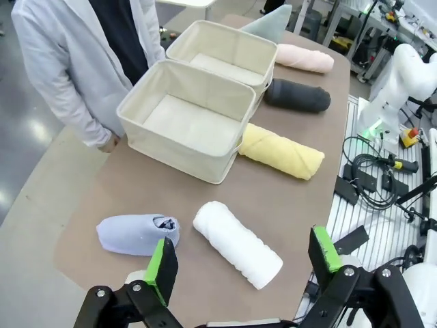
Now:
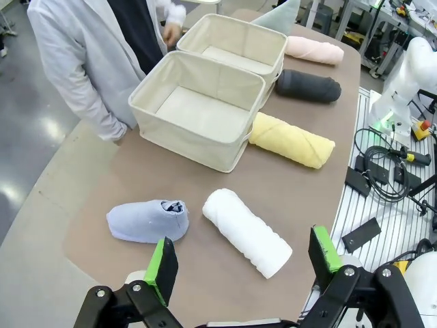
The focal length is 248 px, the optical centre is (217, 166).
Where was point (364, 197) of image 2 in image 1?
[353, 205]
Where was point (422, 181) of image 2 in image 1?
[409, 188]
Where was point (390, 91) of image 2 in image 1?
[380, 101]
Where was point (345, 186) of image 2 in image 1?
[334, 195]
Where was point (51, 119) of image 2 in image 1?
[38, 121]
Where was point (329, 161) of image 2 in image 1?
[318, 172]
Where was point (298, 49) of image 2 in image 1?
[288, 57]
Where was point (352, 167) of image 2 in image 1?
[340, 176]
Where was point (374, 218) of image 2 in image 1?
[362, 226]
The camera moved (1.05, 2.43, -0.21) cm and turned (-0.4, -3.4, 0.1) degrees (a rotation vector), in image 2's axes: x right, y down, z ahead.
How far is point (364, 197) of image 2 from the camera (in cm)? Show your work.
Match in image 1: (353, 205)
Lens distortion: too large to triangulate
Estimated depth: about 74.2 cm
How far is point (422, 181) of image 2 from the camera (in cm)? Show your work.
Match in image 1: (409, 188)
Lens distortion: too large to triangulate
Estimated depth: about 76.4 cm
